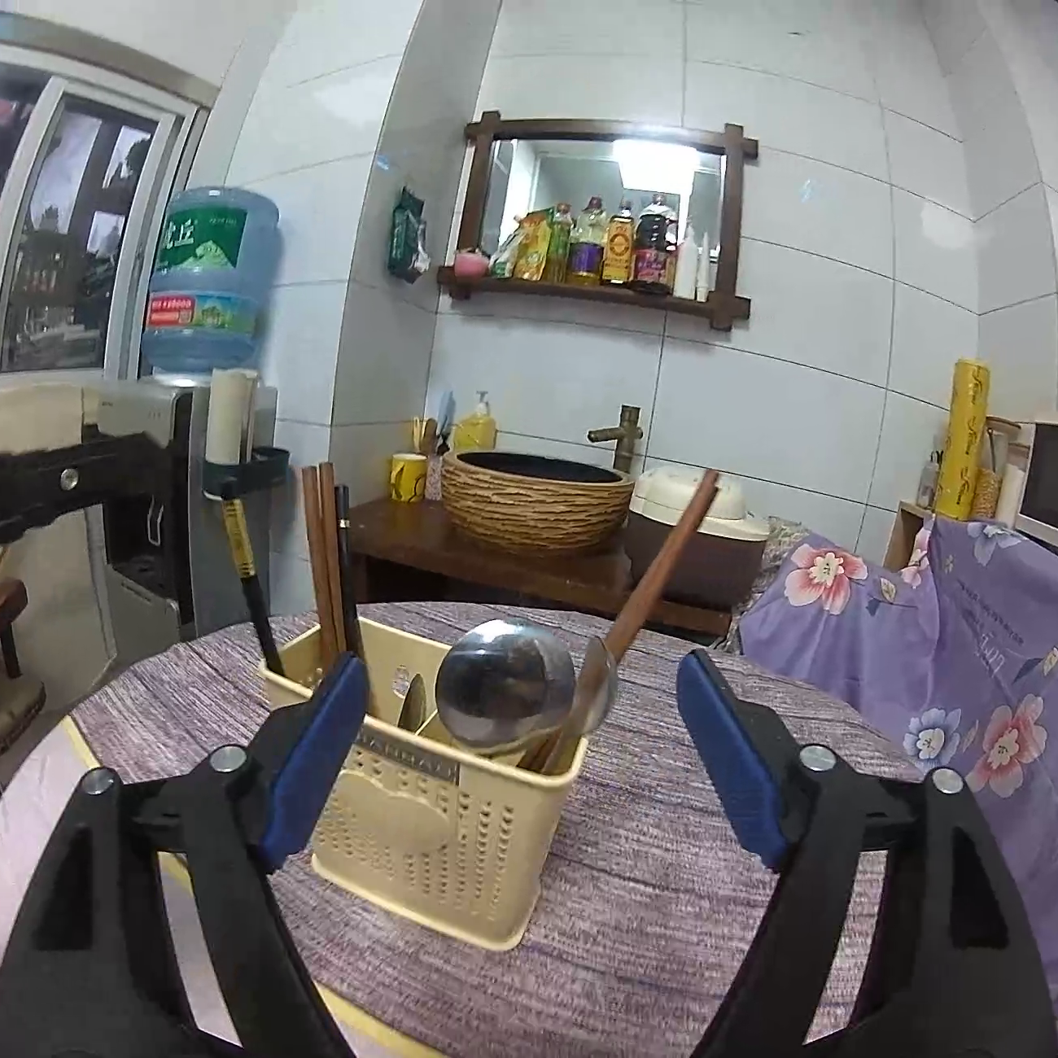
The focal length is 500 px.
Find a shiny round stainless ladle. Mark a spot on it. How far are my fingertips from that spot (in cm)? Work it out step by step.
Where the fingertips would meet: at (526, 664), depth ≈ 12.9 cm
Shiny round stainless ladle: at (504, 682), depth ≈ 15.4 cm
Forward = object depth - fingertip depth = 15.4 - 12.9 = 2.5 cm
Right of the fingertips ≈ -0.6 cm
Down from the fingertips ≈ 1.3 cm
Straight-line distance = sqrt(forward^2 + right^2 + down^2) = sqrt(2.5^2 + (-0.6)^2 + 1.3^2) = 2.9 cm
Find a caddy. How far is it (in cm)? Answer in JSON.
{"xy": [438, 815], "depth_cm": 17.5}
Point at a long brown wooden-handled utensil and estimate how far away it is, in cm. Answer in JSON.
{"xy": [663, 562], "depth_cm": 20.3}
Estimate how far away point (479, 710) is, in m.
0.15
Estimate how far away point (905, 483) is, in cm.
98.0
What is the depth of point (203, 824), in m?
0.06
